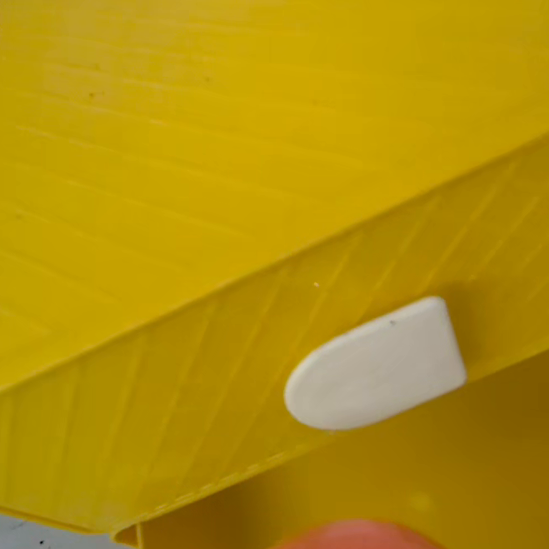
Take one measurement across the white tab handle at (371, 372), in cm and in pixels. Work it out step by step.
Physical size ≈ 3.8 cm
Edge pixels: (287, 409), (456, 337)
Size in pixels = √((456 − 287)² + (409 − 337)²) = 184 px
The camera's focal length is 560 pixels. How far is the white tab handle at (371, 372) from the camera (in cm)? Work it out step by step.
Distance from the camera = focal length × physical size ÷ size in pixels = 560 × 3.8 ÷ 184 = 11.6 cm
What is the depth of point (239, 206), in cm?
10.5
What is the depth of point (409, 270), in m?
0.106
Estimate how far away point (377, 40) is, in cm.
11.5
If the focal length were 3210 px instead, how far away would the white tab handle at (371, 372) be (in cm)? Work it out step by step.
Distance from the camera = focal length × physical size ÷ size in pixels = 3210 × 3.8 ÷ 184 = 66.3 cm
